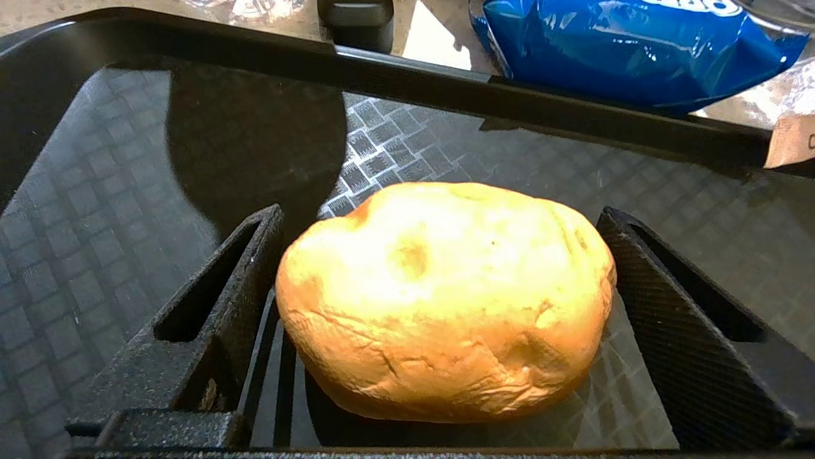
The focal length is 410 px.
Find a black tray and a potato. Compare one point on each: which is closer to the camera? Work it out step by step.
Black tray: pixel (128, 210), depth ~ 14.4 cm
Potato: pixel (446, 299), depth ~ 8.6 cm
Depths: 8.6 < 14.4
Answer: potato
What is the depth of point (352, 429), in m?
0.125
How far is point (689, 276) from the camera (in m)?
0.090
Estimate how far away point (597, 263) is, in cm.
9.0
